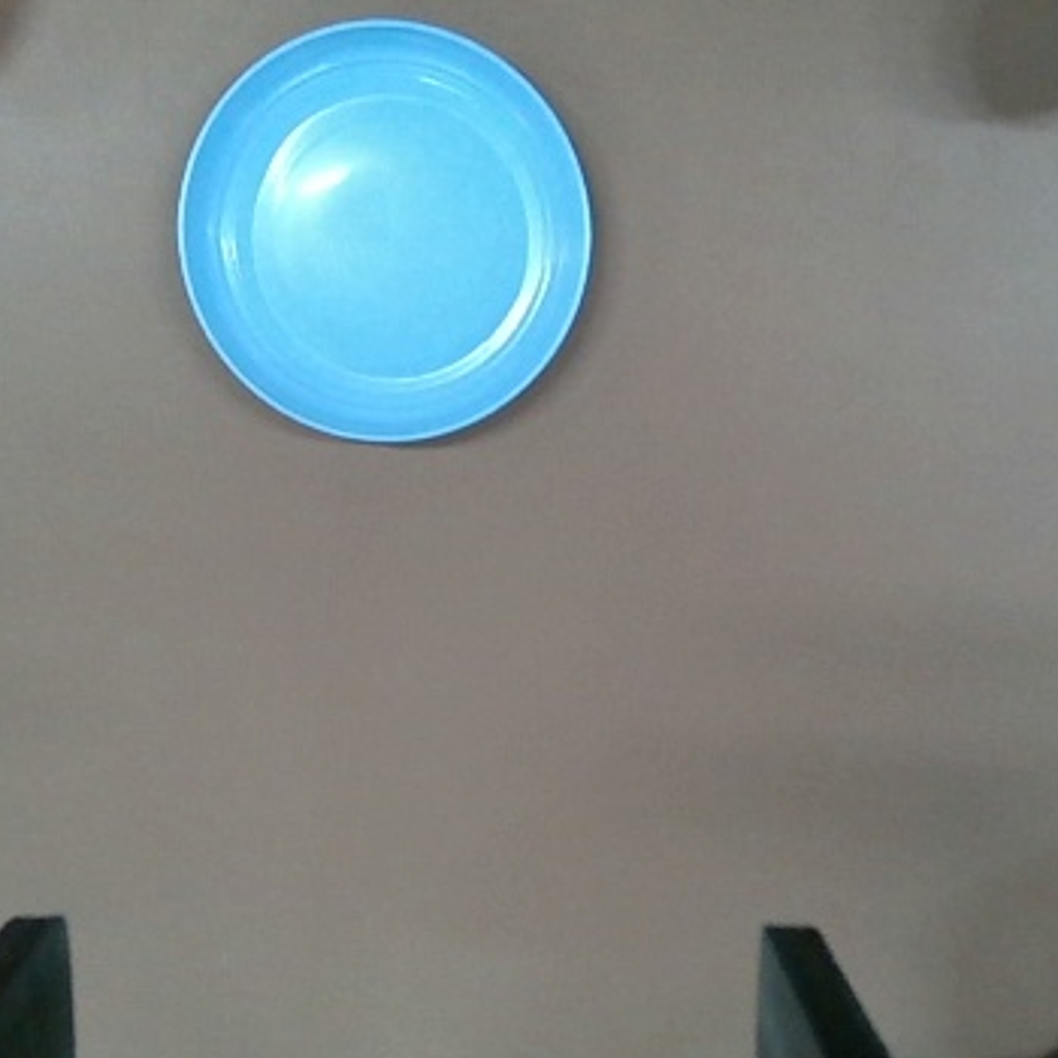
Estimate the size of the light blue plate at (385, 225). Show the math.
Real size ≈ 20.2 cm
Edge pixels: (385, 19), (385, 442)
Size in pixels = 442 - 19 = 423 px
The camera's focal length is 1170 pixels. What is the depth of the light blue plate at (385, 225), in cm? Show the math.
Depth = focal length × real size / size in pixels = 1170 × 20.2 / 423 = 55.9 cm
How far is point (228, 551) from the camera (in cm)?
61.4
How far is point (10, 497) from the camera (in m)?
0.610
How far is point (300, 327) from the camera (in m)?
0.585
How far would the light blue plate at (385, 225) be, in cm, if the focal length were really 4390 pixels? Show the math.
Depth = focal length × real size / size in pixels = 4390 × 20.2 / 423 = 209.6 cm
